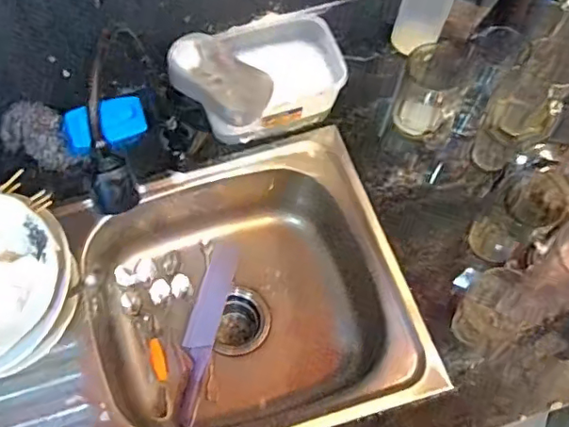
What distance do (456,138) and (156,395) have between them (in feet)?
1.856

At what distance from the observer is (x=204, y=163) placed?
793mm

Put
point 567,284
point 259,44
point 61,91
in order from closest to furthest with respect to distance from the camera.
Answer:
point 567,284 → point 61,91 → point 259,44

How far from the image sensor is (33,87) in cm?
74.7

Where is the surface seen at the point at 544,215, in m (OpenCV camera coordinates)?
(0.317, 0.006, 0.715)

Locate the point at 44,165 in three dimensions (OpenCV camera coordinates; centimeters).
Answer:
(-34.1, -6.7, 76.6)

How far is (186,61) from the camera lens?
0.723 metres

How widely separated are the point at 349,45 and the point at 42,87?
46.1 cm

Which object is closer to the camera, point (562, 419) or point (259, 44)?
point (259, 44)

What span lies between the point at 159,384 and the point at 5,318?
0.256 meters

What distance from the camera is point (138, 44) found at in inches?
30.46

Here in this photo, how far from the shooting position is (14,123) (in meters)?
0.763

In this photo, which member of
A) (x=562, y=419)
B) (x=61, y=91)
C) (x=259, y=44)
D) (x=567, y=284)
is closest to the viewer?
(x=567, y=284)

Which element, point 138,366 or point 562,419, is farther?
point 562,419

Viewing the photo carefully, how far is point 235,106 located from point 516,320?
1.417 feet

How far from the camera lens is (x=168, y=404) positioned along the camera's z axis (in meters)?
0.732

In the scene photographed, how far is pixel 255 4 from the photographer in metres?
0.800

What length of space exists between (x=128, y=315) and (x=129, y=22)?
40.3 cm

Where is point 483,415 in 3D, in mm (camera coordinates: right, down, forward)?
(238, 243, 660)

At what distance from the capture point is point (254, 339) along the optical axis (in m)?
0.817

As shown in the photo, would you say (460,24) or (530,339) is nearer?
(530,339)

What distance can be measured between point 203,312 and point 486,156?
1.519 feet

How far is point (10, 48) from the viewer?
0.705 metres
